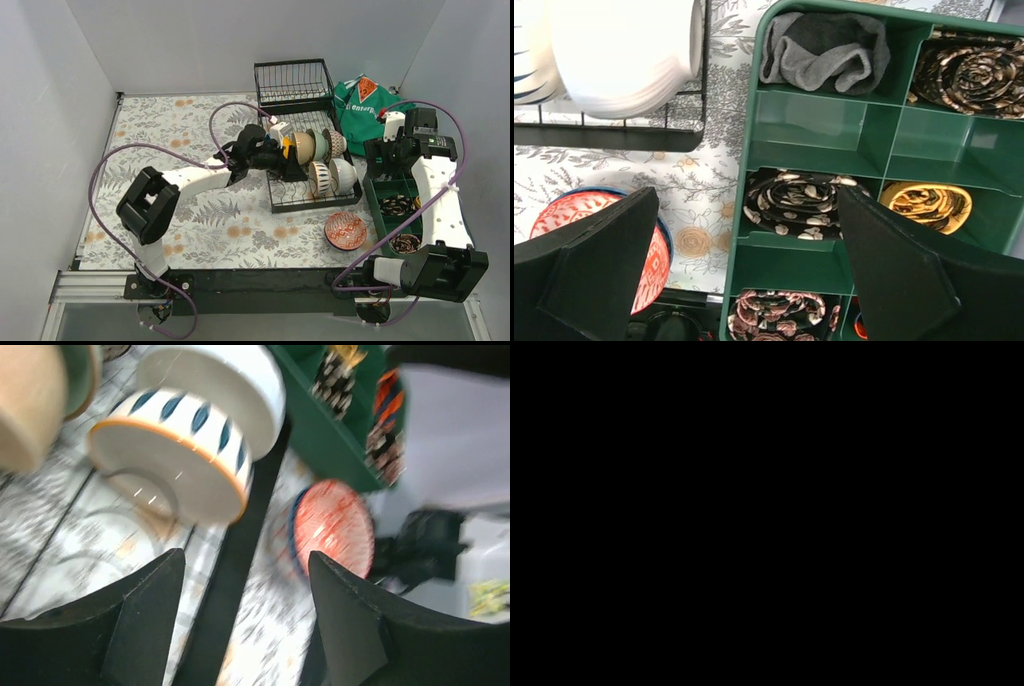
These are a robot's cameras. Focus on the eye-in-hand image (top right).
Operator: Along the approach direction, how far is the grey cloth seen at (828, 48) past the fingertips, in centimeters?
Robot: ~14.5 centimeters.
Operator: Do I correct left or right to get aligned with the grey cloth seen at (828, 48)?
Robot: Right.
